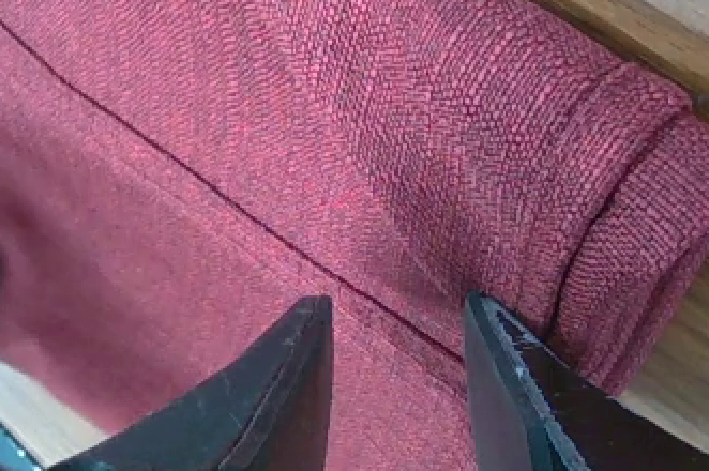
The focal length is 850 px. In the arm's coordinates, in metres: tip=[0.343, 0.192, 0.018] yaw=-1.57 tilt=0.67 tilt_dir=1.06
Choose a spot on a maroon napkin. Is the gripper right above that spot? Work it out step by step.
Maroon napkin: at (101, 50)
Spot straight below the gripper: (422, 291)
Error right in the picture ≈ -0.082 m
Error up in the picture ≈ 0.028 m
Picture right, in the arm's axes = (cos(yaw), sin(yaw)) = (cos(-1.57), sin(-1.57)) = (0.001, -1.000)
Picture up, in the arm's axes = (-sin(yaw), cos(yaw)) = (1.000, 0.001)
Move = error right · picture right + error up · picture up = -0.082 · (0.001, -1.000) + 0.028 · (1.000, 0.001) = (0.028, 0.082) m
Goal = tip + move = (0.343, 0.192) + (0.028, 0.082) = (0.371, 0.274) m
Length of the move = √(0.028² + 0.082²) = 0.087 m
Lined up (within 0.02 m)? 0.087 ≥ 0.02, so no
